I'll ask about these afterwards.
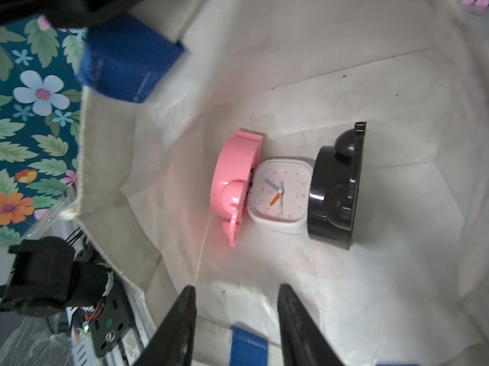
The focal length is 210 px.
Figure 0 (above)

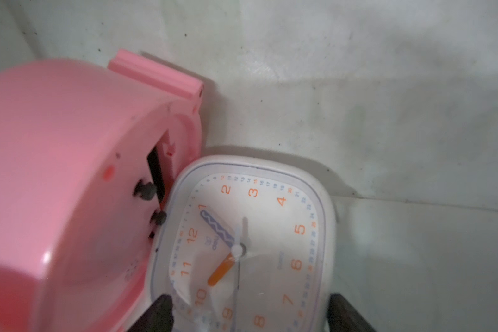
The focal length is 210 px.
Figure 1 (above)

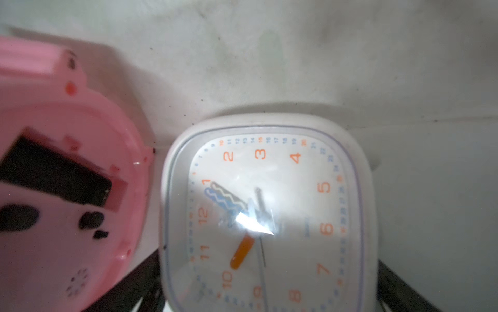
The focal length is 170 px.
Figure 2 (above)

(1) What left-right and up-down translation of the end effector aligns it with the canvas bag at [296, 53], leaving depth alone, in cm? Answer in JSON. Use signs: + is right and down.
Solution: {"right_cm": 1.5, "down_cm": -8.9}
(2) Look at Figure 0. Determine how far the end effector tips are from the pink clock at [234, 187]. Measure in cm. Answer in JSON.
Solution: {"result_cm": 15.1}
